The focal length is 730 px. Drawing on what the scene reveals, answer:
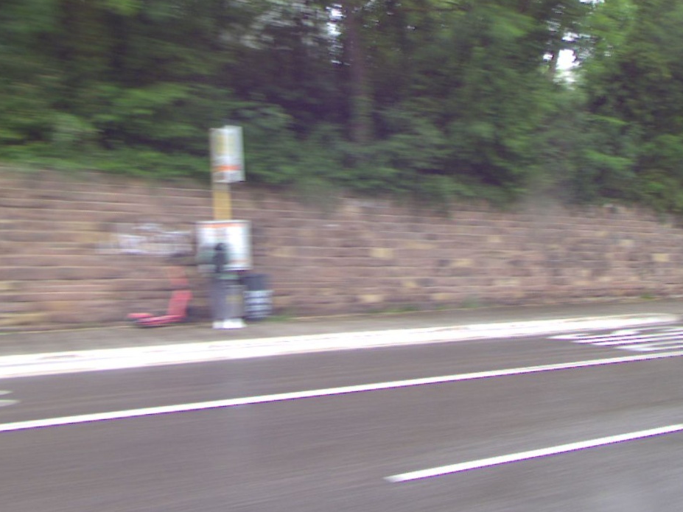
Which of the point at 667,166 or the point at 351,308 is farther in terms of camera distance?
the point at 667,166

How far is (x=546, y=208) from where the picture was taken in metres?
18.2

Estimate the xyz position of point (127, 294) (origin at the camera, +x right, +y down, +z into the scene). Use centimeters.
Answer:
(-374, 64, 1262)

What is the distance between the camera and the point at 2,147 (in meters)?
11.6

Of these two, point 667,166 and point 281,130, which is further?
point 667,166

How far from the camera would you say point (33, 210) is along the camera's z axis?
1185 cm

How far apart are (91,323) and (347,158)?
668cm

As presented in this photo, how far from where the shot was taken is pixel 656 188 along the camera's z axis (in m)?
20.4

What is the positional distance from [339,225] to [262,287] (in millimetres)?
2302

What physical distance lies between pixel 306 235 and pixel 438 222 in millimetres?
3414

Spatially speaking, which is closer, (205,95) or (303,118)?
(205,95)

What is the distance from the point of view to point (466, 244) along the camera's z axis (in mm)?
16751

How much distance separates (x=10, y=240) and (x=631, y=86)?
15.0 meters

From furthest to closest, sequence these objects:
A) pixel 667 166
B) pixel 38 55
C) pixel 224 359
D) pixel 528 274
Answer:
pixel 667 166 → pixel 528 274 → pixel 38 55 → pixel 224 359

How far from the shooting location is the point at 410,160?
1521 cm

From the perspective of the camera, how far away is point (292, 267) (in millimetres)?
14329

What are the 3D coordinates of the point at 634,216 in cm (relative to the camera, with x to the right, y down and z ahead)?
(795, -104, 2000)

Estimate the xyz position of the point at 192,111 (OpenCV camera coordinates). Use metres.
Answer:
(-2.78, -2.59, 13.38)

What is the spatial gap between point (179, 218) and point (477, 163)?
27.2 ft

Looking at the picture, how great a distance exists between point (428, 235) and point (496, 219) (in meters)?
2.05

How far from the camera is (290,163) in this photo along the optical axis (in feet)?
47.2

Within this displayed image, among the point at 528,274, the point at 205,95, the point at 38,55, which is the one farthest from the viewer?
the point at 528,274

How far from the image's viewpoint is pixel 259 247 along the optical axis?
13.9m
